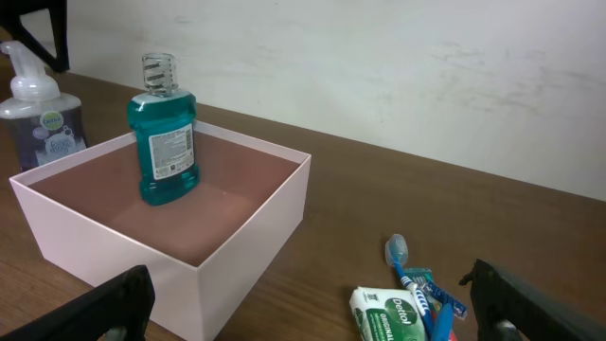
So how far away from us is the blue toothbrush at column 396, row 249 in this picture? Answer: 330 mm
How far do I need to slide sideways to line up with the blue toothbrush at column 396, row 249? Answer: right: 102 mm
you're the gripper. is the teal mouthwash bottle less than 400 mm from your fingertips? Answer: yes
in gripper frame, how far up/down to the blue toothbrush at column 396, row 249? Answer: down: 144 mm
